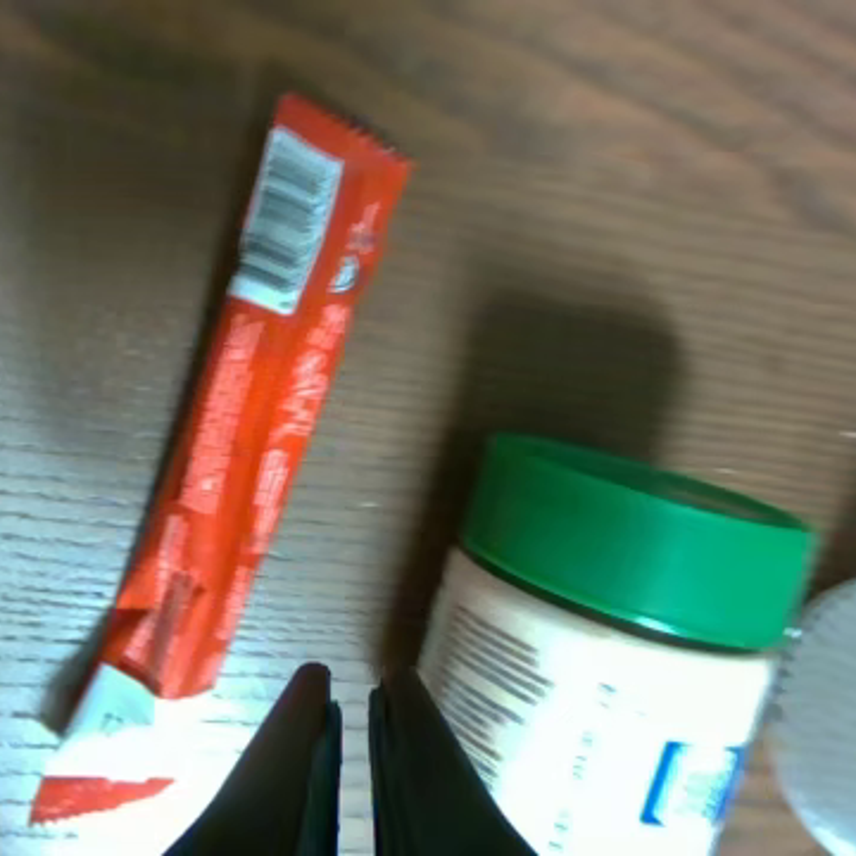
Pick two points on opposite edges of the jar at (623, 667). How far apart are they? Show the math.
Real size ≈ 6.2 cm
Endpoints: (436, 605), (756, 712)
Apparent size = √((756 - 436)² + (712 - 605)²) = 337 px
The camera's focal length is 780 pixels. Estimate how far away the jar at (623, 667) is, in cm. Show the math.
Distance from the camera = focal length · real size / apparent size = 780 · 6.2 / 337 = 14.4 cm
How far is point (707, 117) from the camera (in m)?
0.19
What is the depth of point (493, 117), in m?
0.17
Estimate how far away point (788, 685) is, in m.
0.22
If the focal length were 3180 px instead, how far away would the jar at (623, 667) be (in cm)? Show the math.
Distance from the camera = focal length · real size / apparent size = 3180 · 6.2 / 337 = 58.5 cm
